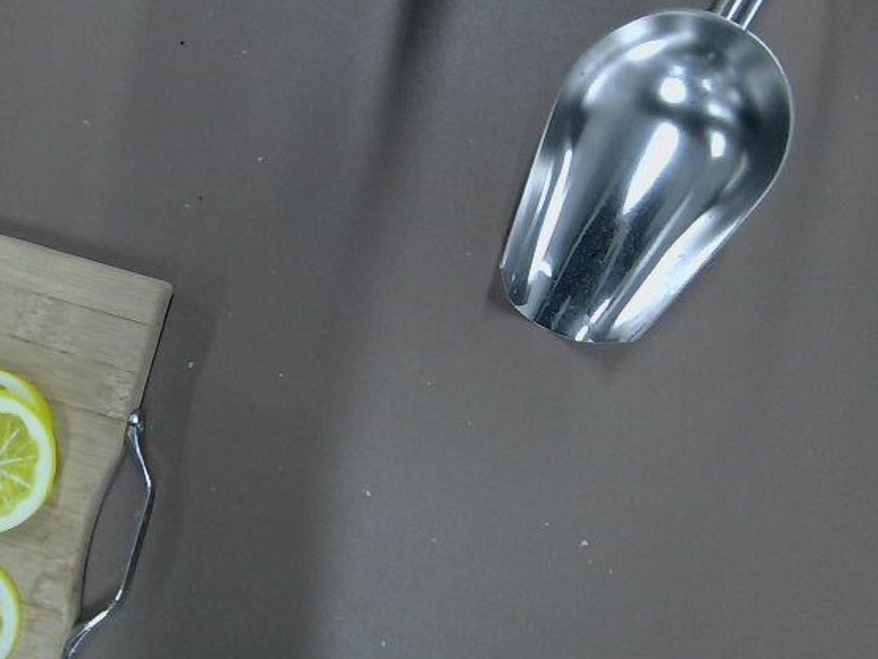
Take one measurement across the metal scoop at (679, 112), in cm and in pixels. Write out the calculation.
True size ≈ 9.5 cm
Opposite edges: (571, 71), (785, 153)
Size in pixels = √((785 - 571)² + (153 - 71)²) = 229 px
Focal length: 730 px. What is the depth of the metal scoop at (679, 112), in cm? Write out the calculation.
Depth = focal length · true size / size in pixels = 730 · 9.5 / 229 = 30.3 cm
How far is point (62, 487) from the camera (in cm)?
32.9
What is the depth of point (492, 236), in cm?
34.9
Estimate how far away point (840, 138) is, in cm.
34.7
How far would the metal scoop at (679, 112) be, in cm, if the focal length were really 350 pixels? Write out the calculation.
Depth = focal length · true size / size in pixels = 350 · 9.5 / 229 = 14.5 cm
